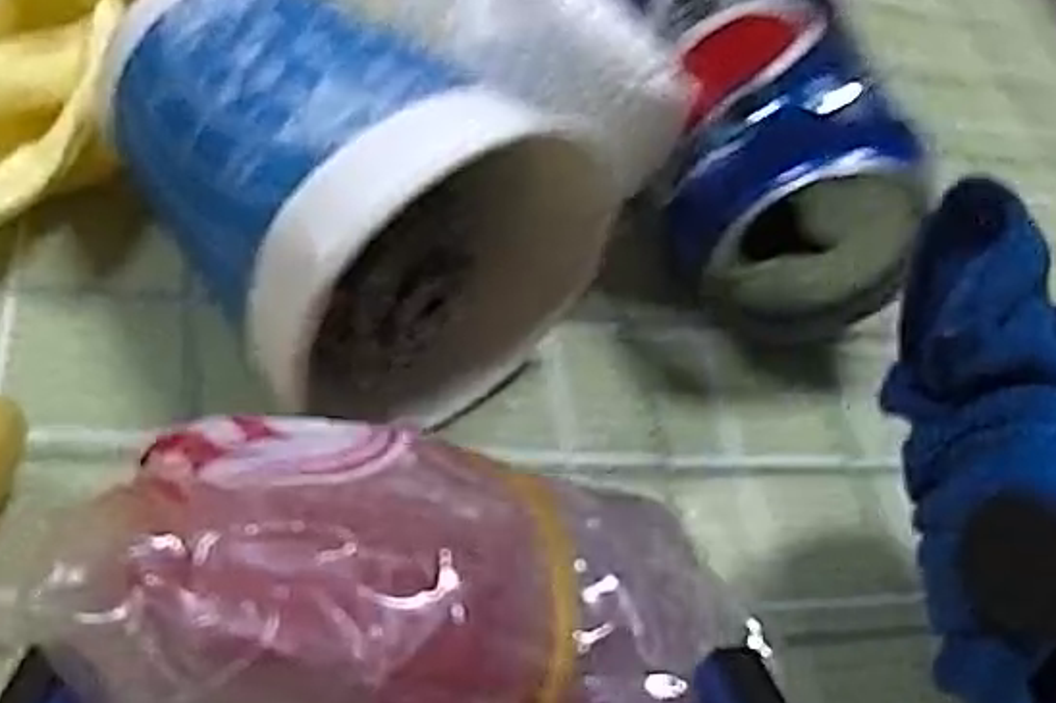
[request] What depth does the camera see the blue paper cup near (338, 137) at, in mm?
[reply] It's about 195 millimetres away.
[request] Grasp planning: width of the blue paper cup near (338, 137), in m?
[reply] About 0.061 metres across.
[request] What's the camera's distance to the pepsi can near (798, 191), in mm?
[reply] Roughly 231 millimetres from the viewpoint.
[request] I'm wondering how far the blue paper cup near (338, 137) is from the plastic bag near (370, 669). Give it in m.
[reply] roughly 0.107 metres
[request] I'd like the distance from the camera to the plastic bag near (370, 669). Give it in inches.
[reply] I'd say 4.4 inches.
